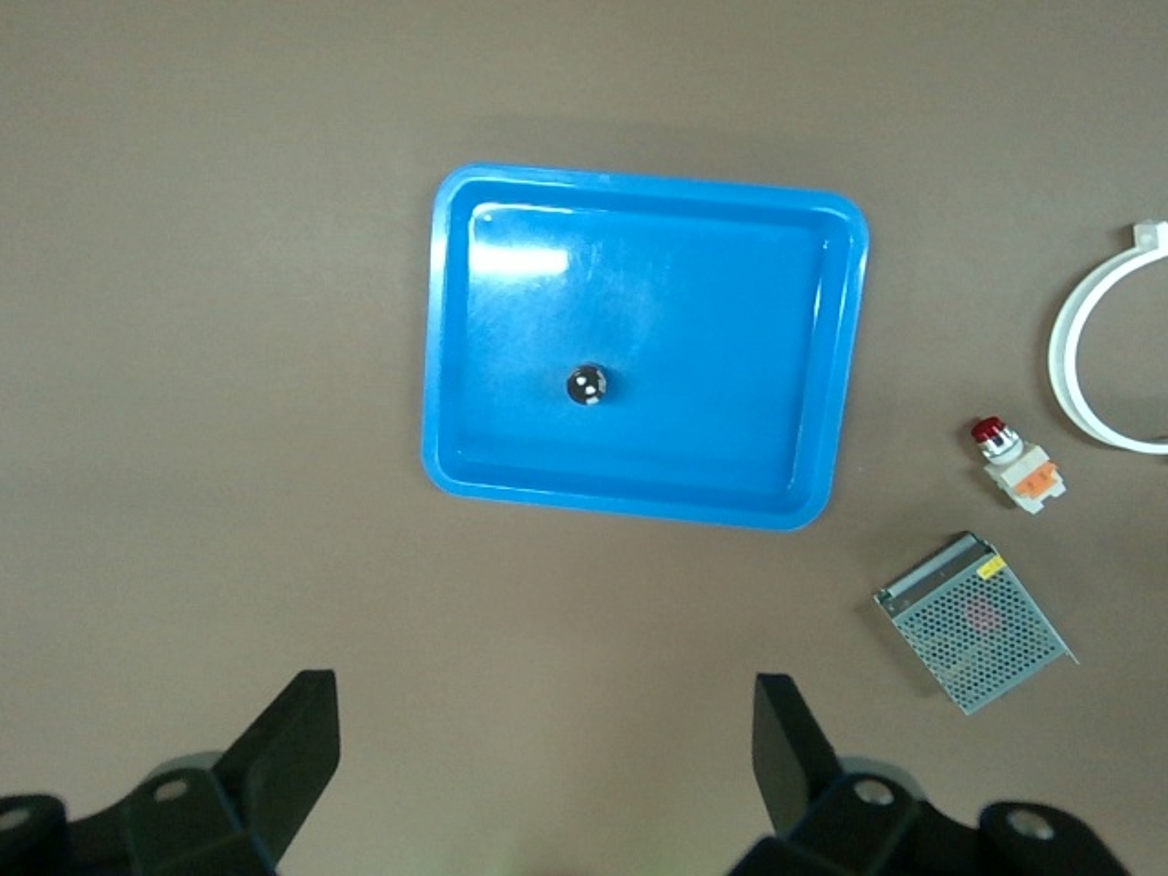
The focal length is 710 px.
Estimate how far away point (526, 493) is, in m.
0.58
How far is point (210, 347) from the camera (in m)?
0.60
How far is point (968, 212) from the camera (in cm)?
55.0
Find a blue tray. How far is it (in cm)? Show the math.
Position in the image: (707, 292)
Edge pixels: (430, 323), (849, 366)
Span in the image = sqrt((849 - 430)^2 + (366 - 323)^2) = 421 px
Actual span ≈ 33.1 cm
Distance = focal length * actual span / span in the image = 710 * 33.1 / 421 = 55.8 cm
